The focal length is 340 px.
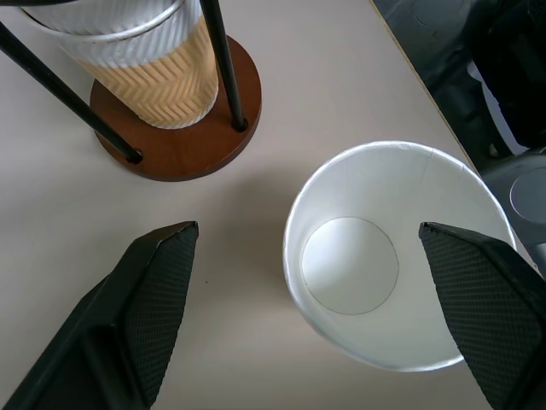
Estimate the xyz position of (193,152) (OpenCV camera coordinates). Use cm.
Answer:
(-4.9, -3.4, 20.4)

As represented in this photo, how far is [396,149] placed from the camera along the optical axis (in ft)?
0.407

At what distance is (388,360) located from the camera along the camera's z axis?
100 mm

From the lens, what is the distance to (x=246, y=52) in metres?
0.217

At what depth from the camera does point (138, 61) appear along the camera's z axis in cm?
13.4

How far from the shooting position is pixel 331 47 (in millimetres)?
228

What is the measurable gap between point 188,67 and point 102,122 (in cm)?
5.0

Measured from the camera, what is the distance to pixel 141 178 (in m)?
0.210

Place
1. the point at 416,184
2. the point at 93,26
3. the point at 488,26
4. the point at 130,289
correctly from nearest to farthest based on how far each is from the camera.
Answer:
the point at 130,289 < the point at 93,26 < the point at 416,184 < the point at 488,26

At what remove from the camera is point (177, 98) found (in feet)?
0.560

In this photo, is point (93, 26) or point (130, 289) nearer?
point (130, 289)

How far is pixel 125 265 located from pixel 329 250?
0.141 meters

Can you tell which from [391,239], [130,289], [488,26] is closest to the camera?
[130,289]

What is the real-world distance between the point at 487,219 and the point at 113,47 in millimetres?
148

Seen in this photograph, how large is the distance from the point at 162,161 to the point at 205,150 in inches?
1.04

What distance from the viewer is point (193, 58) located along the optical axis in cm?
15.2

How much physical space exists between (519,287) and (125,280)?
3.00 inches

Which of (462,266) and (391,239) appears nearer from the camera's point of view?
(462,266)

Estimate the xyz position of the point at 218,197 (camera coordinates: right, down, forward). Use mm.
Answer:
(-34, -7, 207)

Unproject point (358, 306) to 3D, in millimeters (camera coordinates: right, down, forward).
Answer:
(47, 55, 188)

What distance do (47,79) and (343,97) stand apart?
0.537 feet

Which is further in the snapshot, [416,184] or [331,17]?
[331,17]

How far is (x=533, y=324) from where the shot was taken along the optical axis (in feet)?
0.199
